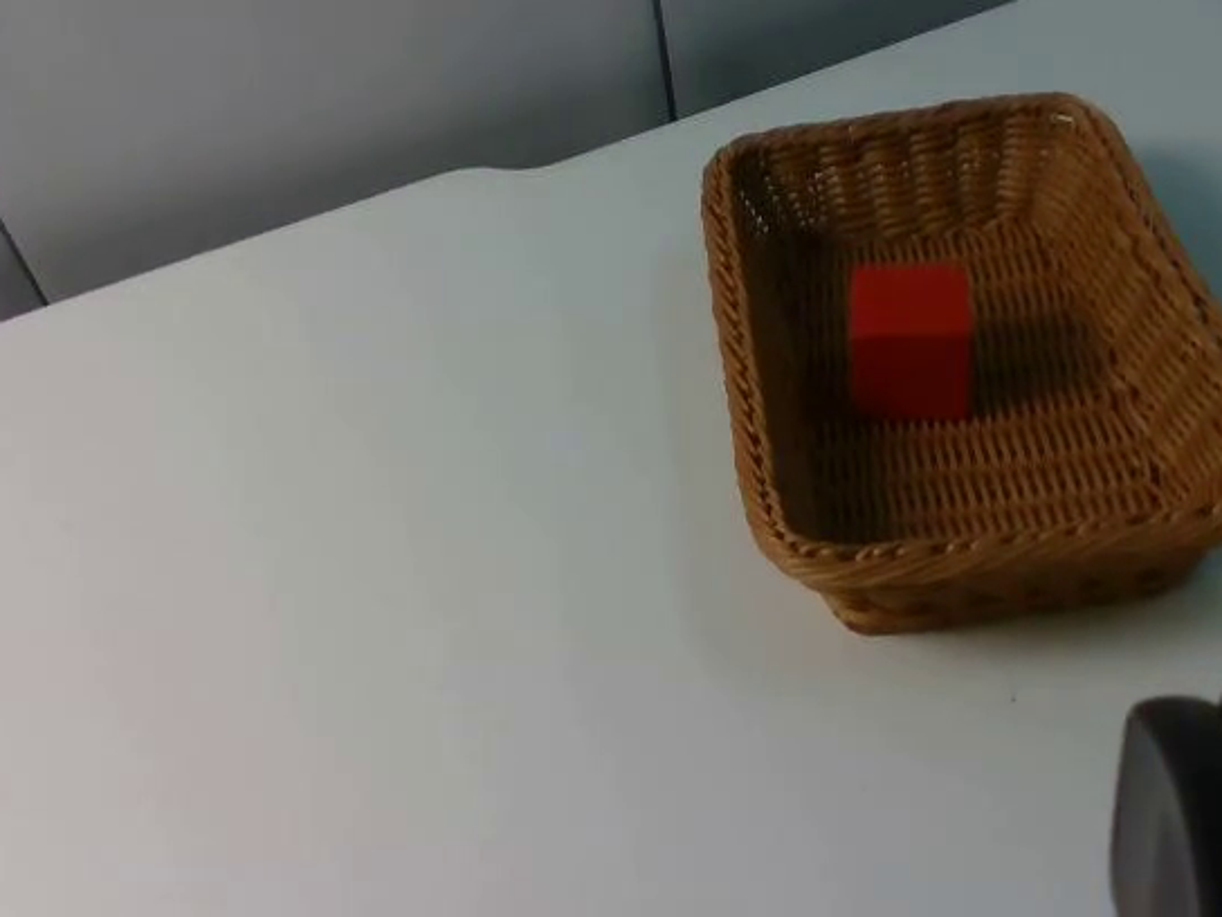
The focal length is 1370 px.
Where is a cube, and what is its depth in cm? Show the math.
Position in the image: (908, 340)
Endpoints: (910, 266), (910, 421)
Span in the image = 421 − 266 = 155 px
True span ≈ 6.9 cm
Distance from the camera = focal length × true span / span in the image = 1370 × 6.9 / 155 = 61.0 cm
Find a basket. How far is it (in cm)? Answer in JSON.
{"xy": [1009, 542], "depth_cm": 48.4}
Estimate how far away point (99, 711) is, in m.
0.557
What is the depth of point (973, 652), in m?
0.531
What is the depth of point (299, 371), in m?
0.705
